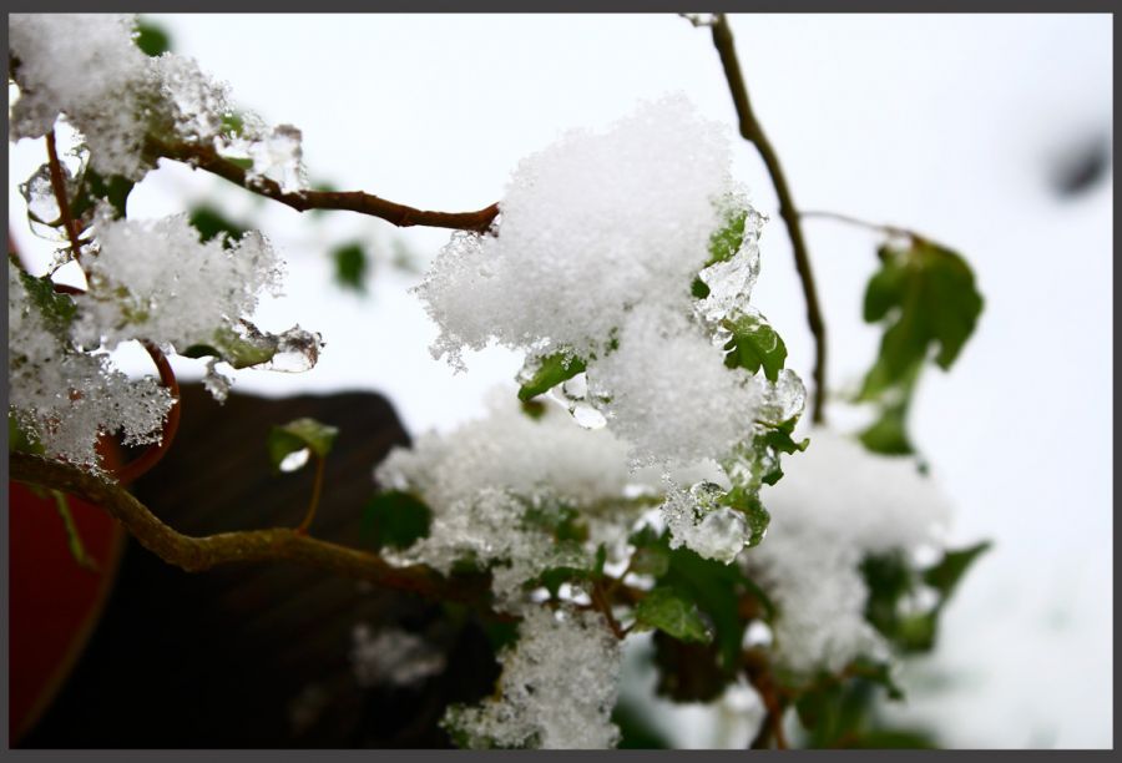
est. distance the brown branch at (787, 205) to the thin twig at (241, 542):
14.1 cm
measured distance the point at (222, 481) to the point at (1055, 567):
25.9 cm
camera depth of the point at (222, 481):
39.5 cm
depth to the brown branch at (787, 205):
31.8 cm
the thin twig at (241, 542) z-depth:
23.9 cm
